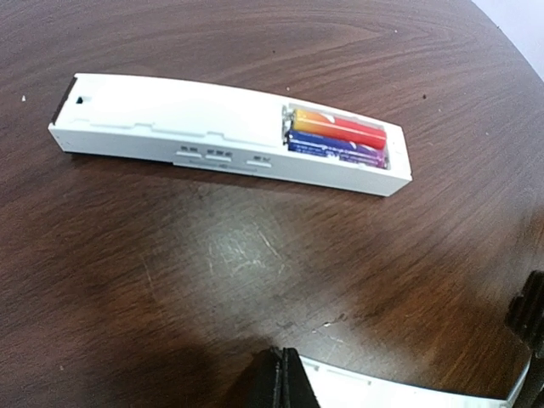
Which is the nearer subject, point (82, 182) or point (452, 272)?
point (82, 182)

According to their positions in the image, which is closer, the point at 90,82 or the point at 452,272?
the point at 90,82

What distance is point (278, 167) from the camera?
0.362 feet

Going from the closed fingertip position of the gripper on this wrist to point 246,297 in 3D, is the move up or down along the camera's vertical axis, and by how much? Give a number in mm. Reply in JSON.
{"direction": "up", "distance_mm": 22}

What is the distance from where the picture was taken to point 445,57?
219 millimetres

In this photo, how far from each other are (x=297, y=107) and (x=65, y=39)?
0.506 feet

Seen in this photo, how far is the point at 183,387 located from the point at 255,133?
9.6cm

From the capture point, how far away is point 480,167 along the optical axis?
0.170 m

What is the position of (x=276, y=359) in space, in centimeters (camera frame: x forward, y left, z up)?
(8.3, 0.1, -4.7)

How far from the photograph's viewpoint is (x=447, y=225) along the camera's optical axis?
0.141m

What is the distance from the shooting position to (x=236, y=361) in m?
0.094

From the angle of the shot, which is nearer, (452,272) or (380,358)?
(380,358)

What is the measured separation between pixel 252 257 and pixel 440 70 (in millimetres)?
229

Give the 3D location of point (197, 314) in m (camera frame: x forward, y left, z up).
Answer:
(0.096, 0.030, -0.037)

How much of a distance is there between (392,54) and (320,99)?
0.318 feet

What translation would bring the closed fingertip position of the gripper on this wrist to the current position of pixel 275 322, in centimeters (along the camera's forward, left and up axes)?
(0.9, 0.2, 1.2)

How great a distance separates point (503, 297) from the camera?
137 mm

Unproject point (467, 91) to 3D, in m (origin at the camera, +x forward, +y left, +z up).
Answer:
(0.206, -0.172, 0.110)

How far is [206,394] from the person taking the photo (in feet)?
0.283

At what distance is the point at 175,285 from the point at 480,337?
0.160 meters

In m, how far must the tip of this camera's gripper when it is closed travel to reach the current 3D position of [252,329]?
0.016

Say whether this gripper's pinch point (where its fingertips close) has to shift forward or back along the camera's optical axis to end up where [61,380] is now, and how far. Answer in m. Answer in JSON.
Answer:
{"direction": "back", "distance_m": 0.021}

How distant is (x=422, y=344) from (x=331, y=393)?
0.166ft

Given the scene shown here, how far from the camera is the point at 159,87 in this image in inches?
3.81

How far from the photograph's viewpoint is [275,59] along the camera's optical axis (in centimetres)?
15.0
